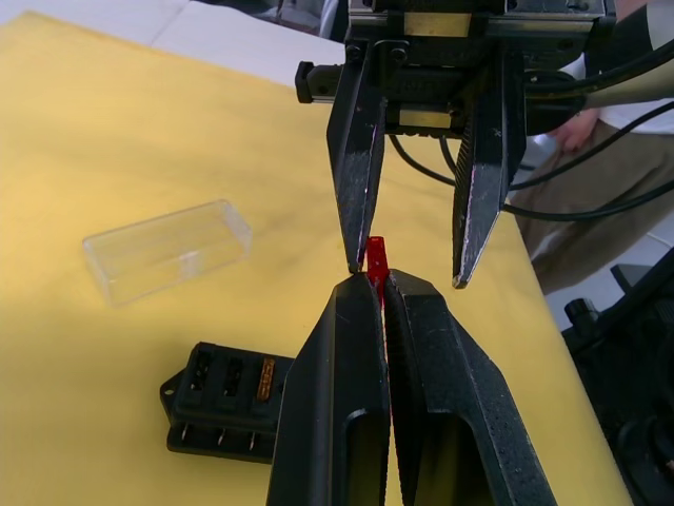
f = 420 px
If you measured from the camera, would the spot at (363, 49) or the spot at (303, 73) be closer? The spot at (363, 49)
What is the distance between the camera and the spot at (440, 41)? Around 12.4 cm
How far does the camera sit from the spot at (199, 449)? Around 19.2 cm
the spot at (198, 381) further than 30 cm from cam No
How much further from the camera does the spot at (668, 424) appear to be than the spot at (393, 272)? Around 22.7 cm
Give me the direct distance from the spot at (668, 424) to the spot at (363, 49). Around 37.7 cm
